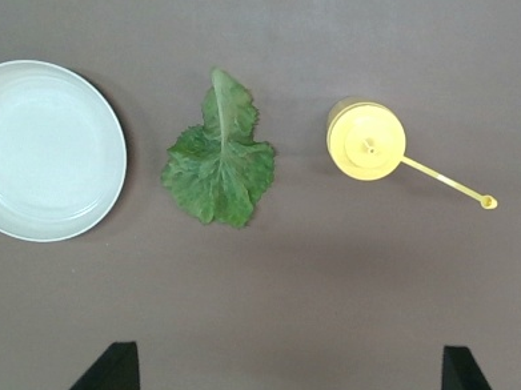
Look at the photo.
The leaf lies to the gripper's left.
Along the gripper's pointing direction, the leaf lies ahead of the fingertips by 0.405 m.
